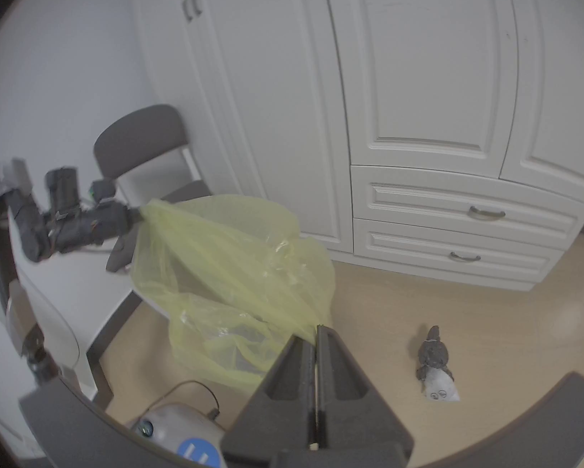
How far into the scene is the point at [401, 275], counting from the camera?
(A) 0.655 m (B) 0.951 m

(A) 0.655 m

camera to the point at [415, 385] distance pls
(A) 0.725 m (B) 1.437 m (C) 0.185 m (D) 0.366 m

(D) 0.366 m

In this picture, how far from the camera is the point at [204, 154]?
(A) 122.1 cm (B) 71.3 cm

(B) 71.3 cm

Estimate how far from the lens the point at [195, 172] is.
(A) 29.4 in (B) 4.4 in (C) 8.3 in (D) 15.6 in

(A) 29.4 in

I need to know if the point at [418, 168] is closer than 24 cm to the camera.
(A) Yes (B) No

(B) No

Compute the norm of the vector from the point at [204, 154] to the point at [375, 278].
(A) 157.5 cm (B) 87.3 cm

(B) 87.3 cm

